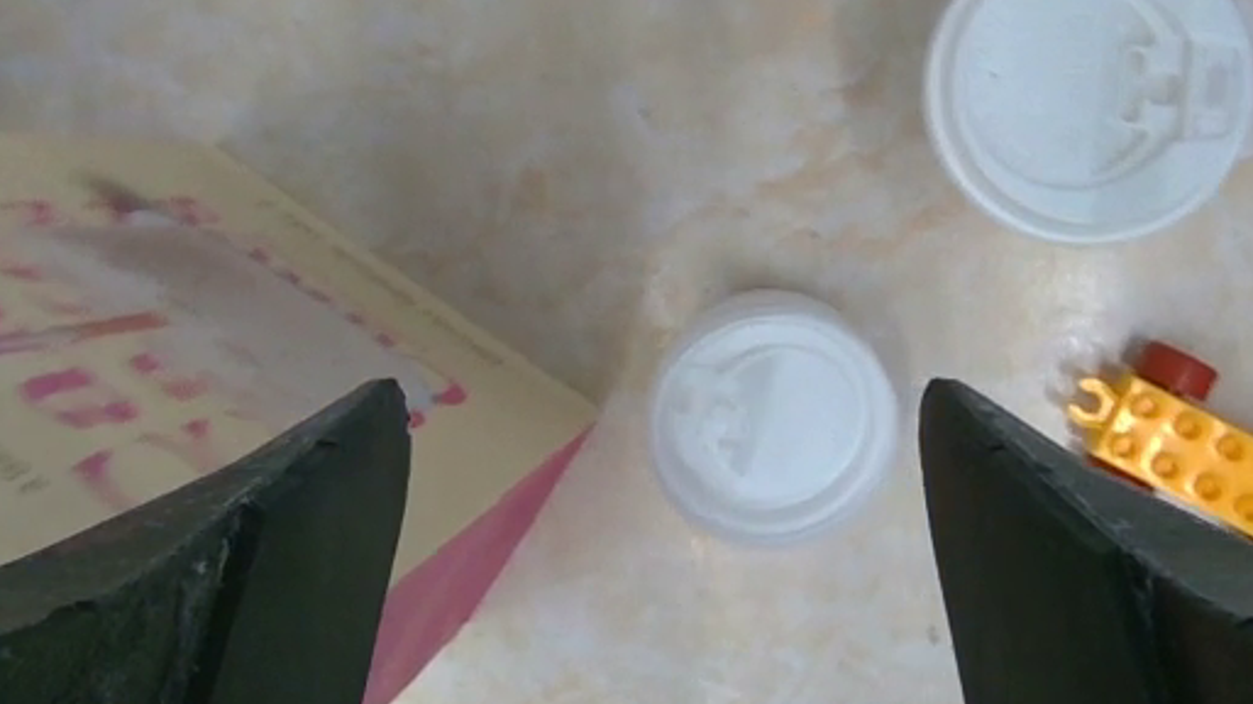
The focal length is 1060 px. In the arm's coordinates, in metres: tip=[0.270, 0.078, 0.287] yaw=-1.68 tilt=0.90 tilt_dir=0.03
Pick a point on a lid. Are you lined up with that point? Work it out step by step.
Lid: at (1090, 52)
Where the gripper would land, going straight down: (784, 320)
Gap right in the picture: about 0.090 m
Gap up in the picture: about 0.077 m
Picture right, in the arm's axes = (cos(yaw), sin(yaw)) = (cos(-1.68), sin(-1.68)) = (-0.109, -0.994)
Picture up, in the arm's axes = (-sin(yaw), cos(yaw)) = (0.994, -0.109)
Move = gap right * picture right + gap up * picture up = 0.090 * (-0.109, -0.994) + 0.077 * (0.994, -0.109) = (0.067, -0.098) m
New position = tip + move = (0.270, 0.078) + (0.067, -0.098) = (0.337, -0.020) m
Length of the move = sqrt(0.067^2 + (-0.098)^2) = 0.119 m
Lined up (within 0.02 m)? 0.119 >= 0.02, so no
